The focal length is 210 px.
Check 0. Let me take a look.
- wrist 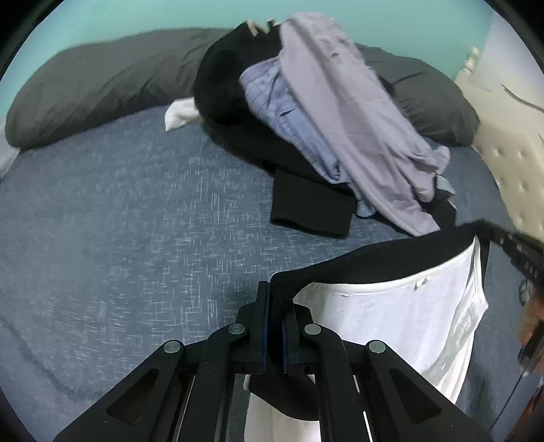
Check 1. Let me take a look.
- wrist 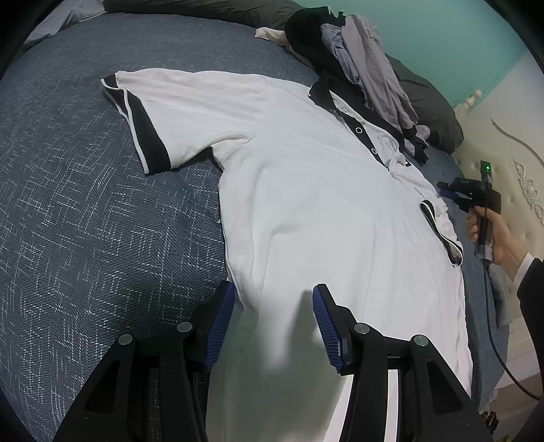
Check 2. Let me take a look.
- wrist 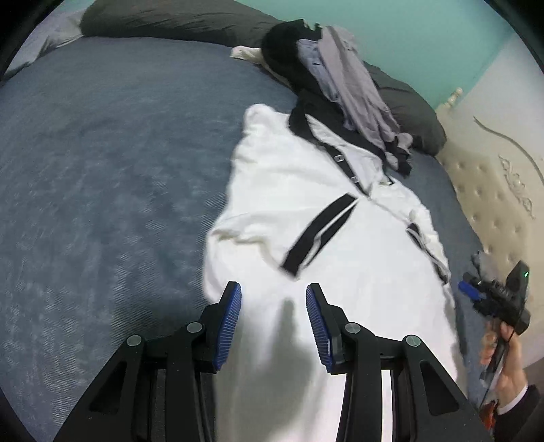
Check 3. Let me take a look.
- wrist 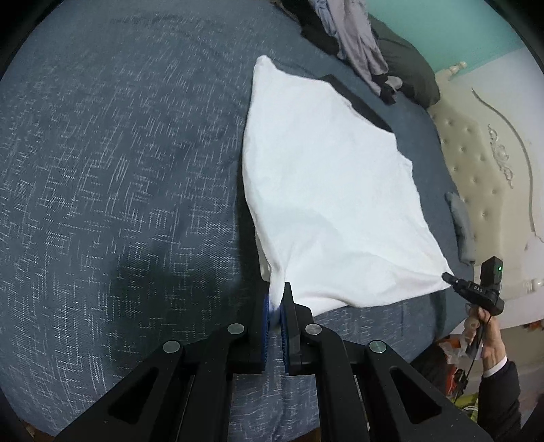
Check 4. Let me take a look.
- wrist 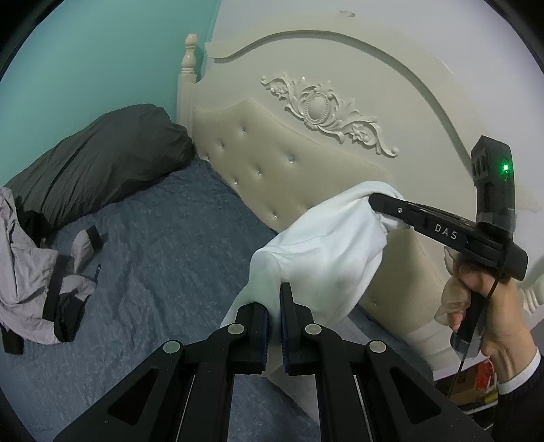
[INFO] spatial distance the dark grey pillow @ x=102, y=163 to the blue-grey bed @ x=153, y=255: 371 millimetres
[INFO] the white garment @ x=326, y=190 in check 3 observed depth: 244 millimetres
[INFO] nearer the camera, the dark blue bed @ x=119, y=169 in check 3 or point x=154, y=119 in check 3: the dark blue bed @ x=119, y=169 in check 3
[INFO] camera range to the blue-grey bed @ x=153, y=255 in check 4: 527 millimetres
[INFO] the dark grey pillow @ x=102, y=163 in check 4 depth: 490 millimetres
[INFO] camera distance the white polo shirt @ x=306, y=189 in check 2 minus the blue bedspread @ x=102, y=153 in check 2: 91 millimetres
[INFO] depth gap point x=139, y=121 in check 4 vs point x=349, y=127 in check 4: 156 millimetres
